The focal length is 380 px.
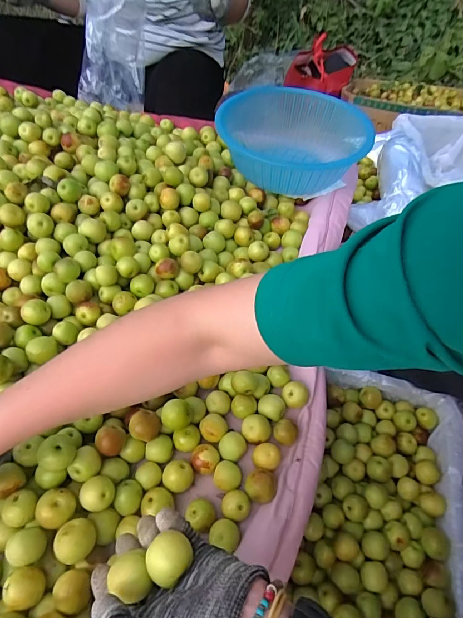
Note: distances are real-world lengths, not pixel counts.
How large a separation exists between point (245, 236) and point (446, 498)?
0.491 m

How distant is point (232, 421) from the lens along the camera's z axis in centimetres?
46.6

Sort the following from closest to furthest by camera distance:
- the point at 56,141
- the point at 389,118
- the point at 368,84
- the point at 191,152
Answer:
1. the point at 56,141
2. the point at 191,152
3. the point at 389,118
4. the point at 368,84

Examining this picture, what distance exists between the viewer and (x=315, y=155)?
0.811 meters

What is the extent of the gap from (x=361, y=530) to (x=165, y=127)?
32.74 inches

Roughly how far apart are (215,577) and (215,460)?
0.171m

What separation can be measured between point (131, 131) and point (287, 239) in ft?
1.302

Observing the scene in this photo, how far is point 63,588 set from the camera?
12.48 inches

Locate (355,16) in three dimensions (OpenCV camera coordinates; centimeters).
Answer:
(64.6, -151.8, 197.2)

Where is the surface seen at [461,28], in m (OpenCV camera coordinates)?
(1.096, -1.337, 1.813)

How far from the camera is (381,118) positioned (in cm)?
156.1

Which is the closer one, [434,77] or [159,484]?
[159,484]

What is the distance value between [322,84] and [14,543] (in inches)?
70.24

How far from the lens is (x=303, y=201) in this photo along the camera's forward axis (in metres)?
0.737

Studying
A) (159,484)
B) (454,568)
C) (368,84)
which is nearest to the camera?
(159,484)

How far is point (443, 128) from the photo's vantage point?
4.575 ft

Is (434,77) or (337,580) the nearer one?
(337,580)

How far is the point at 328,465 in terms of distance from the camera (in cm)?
57.9

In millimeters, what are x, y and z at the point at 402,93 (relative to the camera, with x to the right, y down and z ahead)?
(755, -955, 1682)

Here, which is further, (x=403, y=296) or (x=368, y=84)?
(x=368, y=84)

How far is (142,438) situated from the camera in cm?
41.1

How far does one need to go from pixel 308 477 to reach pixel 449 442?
318 mm

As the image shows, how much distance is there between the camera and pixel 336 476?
0.575 meters
